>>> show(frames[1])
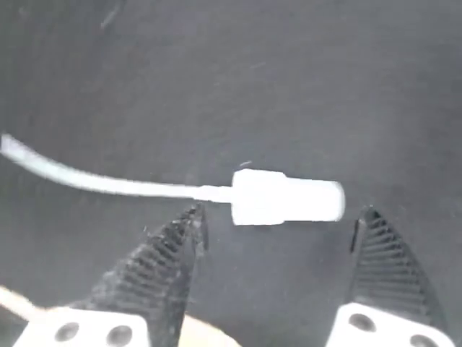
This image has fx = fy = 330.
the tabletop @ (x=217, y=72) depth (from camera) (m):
0.138
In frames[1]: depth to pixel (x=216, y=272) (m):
0.165
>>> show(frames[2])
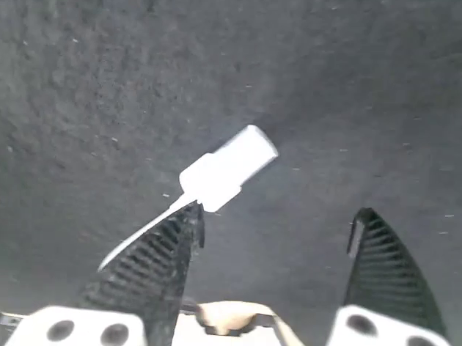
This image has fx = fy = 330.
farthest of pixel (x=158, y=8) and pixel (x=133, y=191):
pixel (x=133, y=191)
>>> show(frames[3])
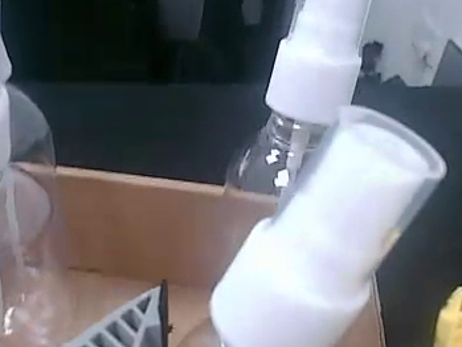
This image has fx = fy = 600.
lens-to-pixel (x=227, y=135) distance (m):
0.387
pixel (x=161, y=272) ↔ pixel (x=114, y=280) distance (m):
0.021
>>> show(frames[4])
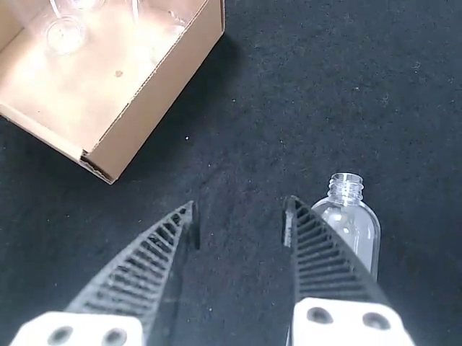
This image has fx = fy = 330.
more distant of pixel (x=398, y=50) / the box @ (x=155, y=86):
pixel (x=398, y=50)
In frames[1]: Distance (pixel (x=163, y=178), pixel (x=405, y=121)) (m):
0.111
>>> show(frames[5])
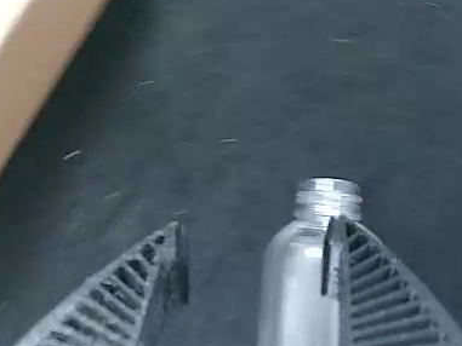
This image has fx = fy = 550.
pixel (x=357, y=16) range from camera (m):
0.259
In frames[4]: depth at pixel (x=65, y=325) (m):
0.075
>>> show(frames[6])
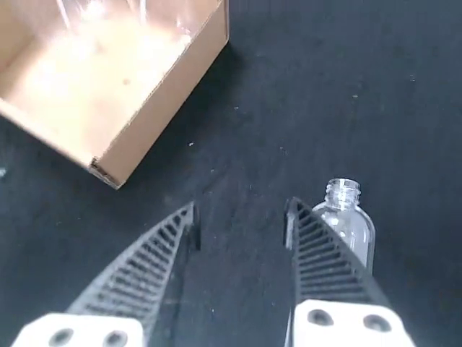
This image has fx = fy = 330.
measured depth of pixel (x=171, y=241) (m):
0.108
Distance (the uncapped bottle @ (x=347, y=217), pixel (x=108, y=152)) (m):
0.150
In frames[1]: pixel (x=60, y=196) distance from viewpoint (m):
0.152
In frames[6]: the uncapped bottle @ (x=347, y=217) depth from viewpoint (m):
0.200
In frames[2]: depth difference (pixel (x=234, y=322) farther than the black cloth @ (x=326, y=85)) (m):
0.092
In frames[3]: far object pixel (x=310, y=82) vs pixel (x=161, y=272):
pixel (x=161, y=272)
